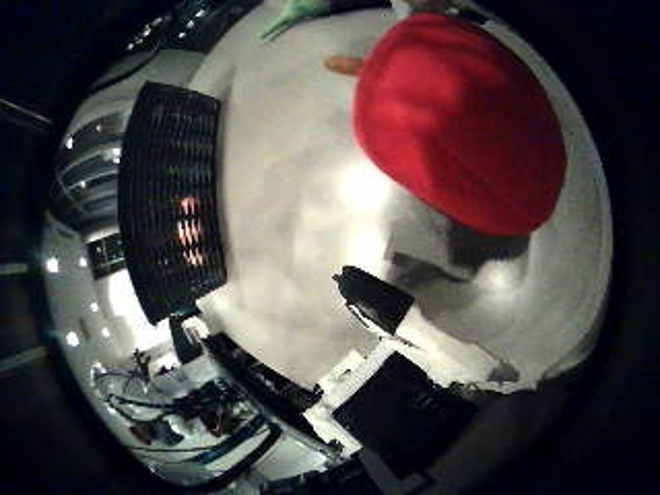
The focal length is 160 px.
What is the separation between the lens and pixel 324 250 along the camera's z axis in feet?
0.375

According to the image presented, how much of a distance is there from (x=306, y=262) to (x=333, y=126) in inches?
4.10

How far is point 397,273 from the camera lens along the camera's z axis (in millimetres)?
90

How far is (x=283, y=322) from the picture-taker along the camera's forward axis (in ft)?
0.546

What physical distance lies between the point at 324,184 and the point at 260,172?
7.3cm

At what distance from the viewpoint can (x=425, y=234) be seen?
77mm

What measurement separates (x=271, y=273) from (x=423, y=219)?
0.143 meters

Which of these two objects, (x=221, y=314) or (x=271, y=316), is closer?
(x=271, y=316)

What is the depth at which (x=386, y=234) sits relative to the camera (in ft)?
0.292

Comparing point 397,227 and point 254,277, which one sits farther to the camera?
point 254,277

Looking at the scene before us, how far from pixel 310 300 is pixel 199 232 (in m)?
0.178

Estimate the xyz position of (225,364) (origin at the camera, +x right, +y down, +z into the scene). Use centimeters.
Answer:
(-30.0, 35.6, 33.0)

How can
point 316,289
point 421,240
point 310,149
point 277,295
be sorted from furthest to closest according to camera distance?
point 277,295 > point 316,289 > point 310,149 > point 421,240

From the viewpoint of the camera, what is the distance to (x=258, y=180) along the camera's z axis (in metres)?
0.136

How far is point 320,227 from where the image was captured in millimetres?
112

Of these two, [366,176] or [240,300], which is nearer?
[366,176]

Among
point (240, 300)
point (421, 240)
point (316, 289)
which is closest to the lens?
point (421, 240)

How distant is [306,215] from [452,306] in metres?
0.118

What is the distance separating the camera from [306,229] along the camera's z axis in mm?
119

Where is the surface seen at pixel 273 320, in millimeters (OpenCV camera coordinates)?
(-68, 97, 177)

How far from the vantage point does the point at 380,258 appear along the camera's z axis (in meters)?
0.094

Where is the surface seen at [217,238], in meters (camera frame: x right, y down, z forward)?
(-0.161, -0.009, 0.199)
